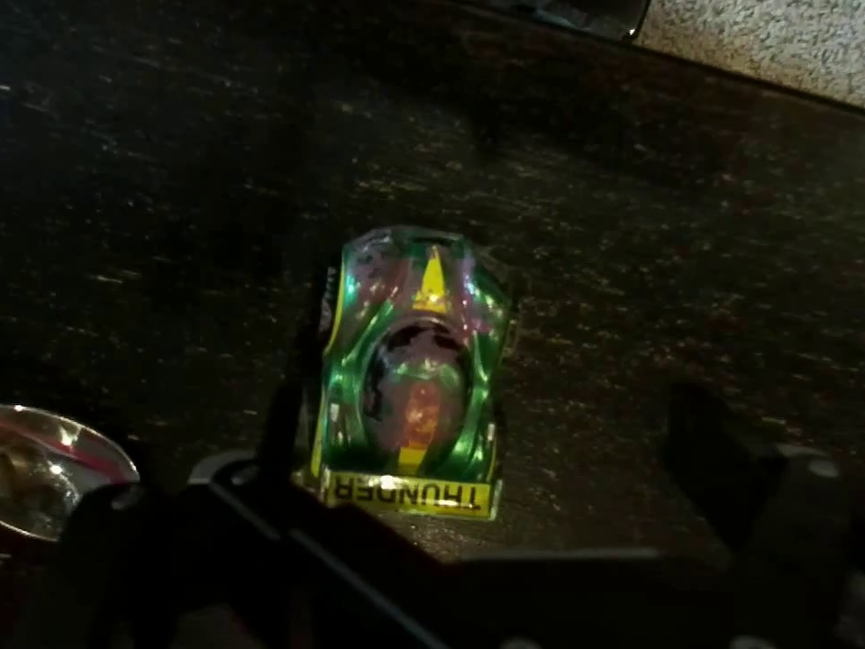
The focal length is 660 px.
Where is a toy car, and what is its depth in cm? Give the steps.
Location: (400, 415)
Edge pixels: (395, 510), (424, 229)
Apparent size = √((424 − 395)² + (510 − 229)²) = 282 px
True size ≈ 8.1 cm
Distance = focal length × true size / apparent size = 660 × 8.1 / 282 = 19.0 cm
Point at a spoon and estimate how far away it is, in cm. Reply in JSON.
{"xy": [20, 461], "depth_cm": 20.6}
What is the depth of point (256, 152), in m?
0.209
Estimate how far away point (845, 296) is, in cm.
22.9
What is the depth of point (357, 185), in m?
0.212
